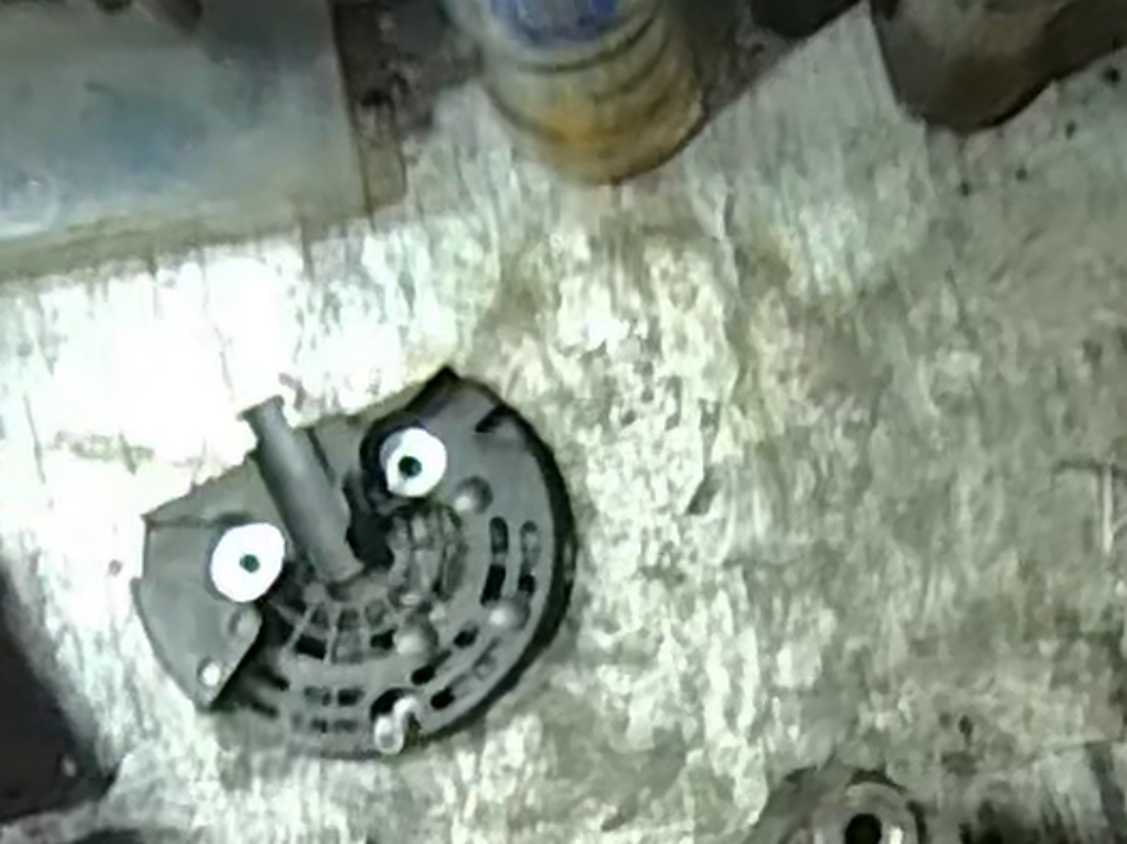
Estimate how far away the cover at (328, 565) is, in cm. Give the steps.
Opposite edges: (132, 584), (573, 584)
True span ≈ 12.7 cm
Span in the image = 573 - 132 = 441 px
Focal length ≈ 1510 px
Distance = focal length · true span / span in the image = 1510 · 12.7 / 441 = 43.5 cm
